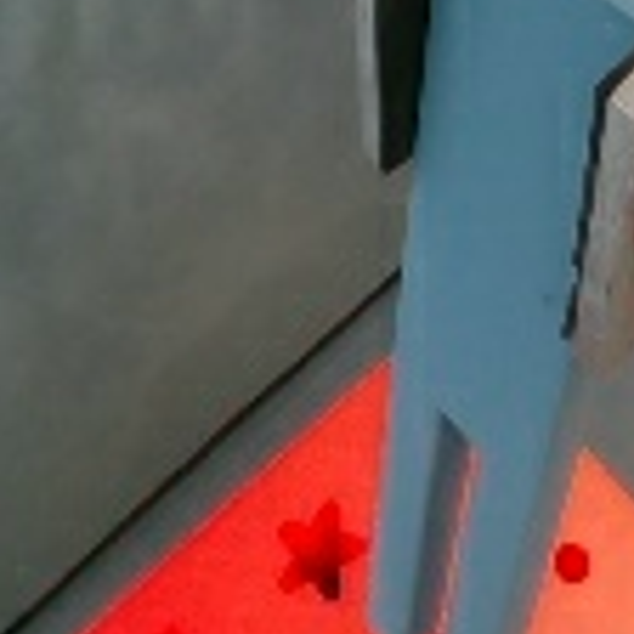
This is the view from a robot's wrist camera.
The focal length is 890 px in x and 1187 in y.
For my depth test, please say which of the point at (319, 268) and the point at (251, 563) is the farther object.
The point at (319, 268).
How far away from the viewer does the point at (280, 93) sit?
Approximately 48.2 cm.
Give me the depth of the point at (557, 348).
Approximately 14.5 cm.
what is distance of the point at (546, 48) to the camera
Approximately 12.8 cm.
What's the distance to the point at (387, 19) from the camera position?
Approximately 14.1 cm.
